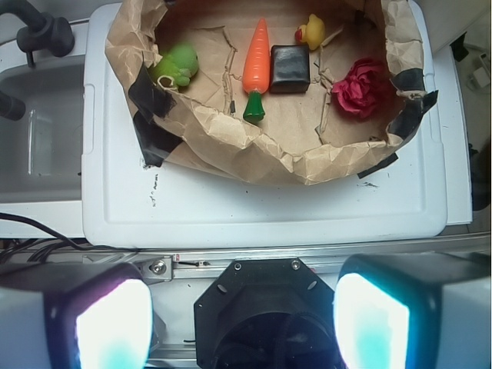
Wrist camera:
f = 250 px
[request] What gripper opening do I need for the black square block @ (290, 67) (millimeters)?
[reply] 42 mm
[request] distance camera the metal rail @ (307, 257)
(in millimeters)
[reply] 278 mm
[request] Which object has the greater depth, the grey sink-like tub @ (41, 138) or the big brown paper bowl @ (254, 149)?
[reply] the grey sink-like tub
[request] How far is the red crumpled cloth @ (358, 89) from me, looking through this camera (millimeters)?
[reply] 258 mm
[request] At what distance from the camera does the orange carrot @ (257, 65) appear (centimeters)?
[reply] 27.0 cm
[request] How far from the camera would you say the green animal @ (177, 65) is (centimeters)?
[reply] 26.1 cm
